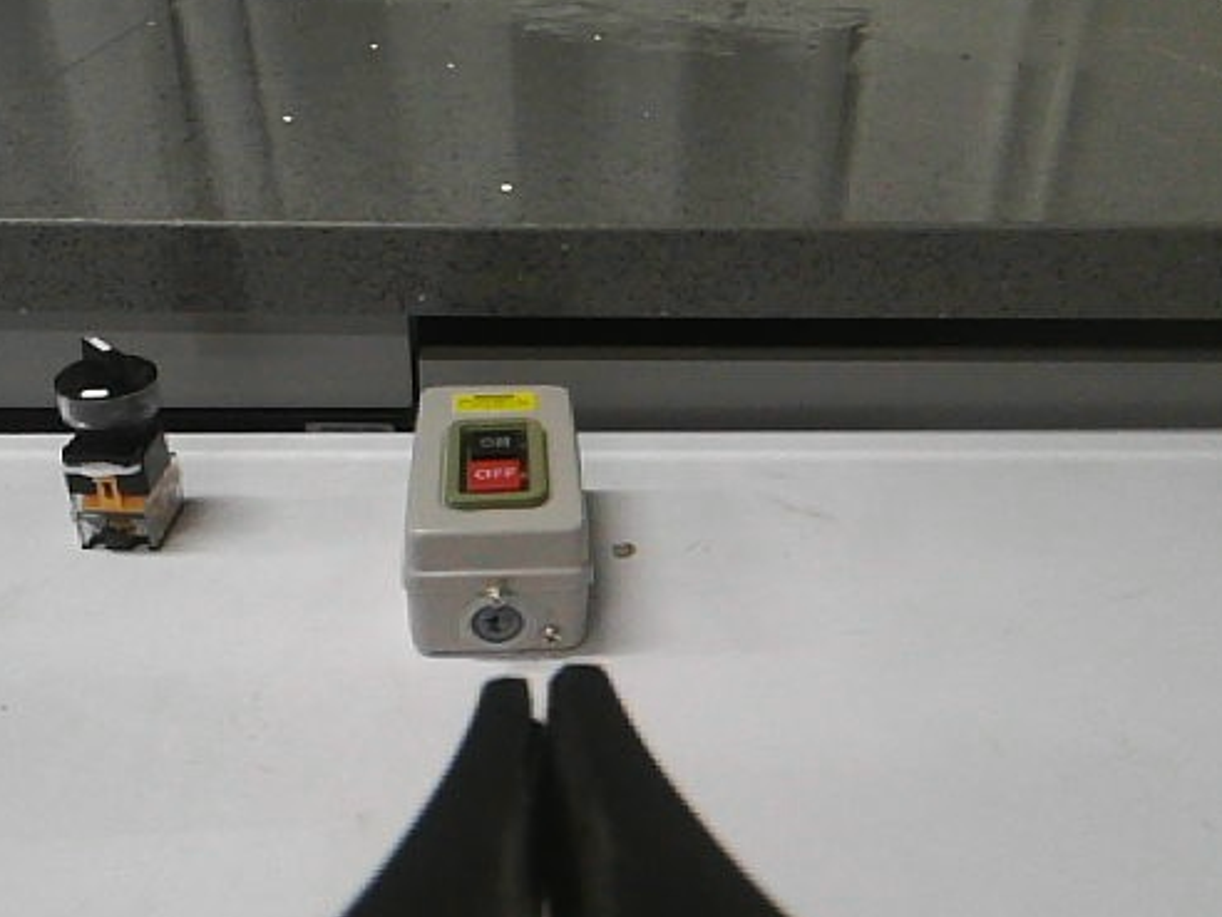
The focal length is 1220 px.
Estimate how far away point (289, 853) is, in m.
0.326
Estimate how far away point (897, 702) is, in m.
0.380
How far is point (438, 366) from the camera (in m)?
0.522
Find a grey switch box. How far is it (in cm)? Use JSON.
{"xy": [495, 528], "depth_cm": 37.5}
